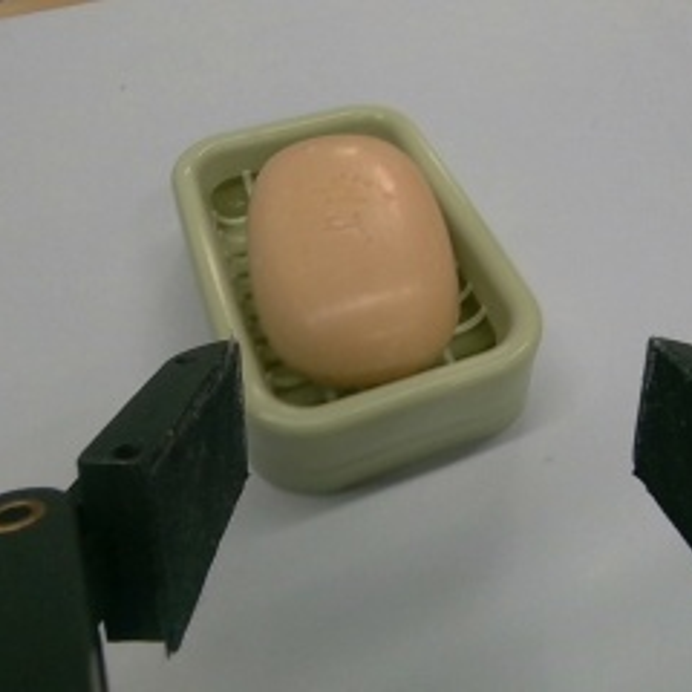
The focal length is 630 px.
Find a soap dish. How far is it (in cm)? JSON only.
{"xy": [330, 436], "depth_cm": 15.1}
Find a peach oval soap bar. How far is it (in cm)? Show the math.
Location: (350, 258)
Edges: (250, 280), (448, 240)
Apparent span = sqrt((448 - 250)^2 + (280 - 240)^2) = 202 px
Actual span ≈ 5.5 cm
Distance = focal length * actual span / apparent span = 630 * 5.5 / 202 = 17.2 cm
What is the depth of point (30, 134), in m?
0.267
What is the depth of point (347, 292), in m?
0.160
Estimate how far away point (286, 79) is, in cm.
28.9
